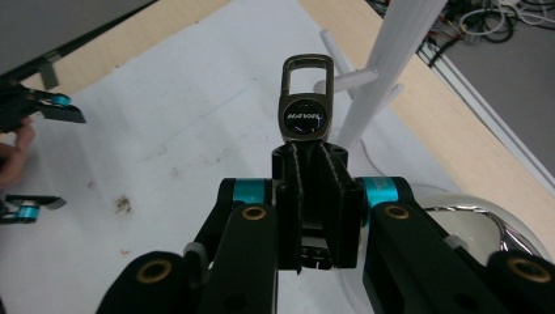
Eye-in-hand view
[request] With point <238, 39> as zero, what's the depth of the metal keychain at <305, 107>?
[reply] -281 mm.
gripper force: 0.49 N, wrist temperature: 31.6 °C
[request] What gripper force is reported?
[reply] 0.49 N
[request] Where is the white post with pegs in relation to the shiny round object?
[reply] The white post is next to the shiny round object.
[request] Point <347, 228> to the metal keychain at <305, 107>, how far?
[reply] 50 mm.
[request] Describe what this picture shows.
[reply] A black gripper with teal parts holds a keychain over a white-covered table, near a white post with pegs and a shiny round object.
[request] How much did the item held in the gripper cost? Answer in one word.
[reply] Unknown
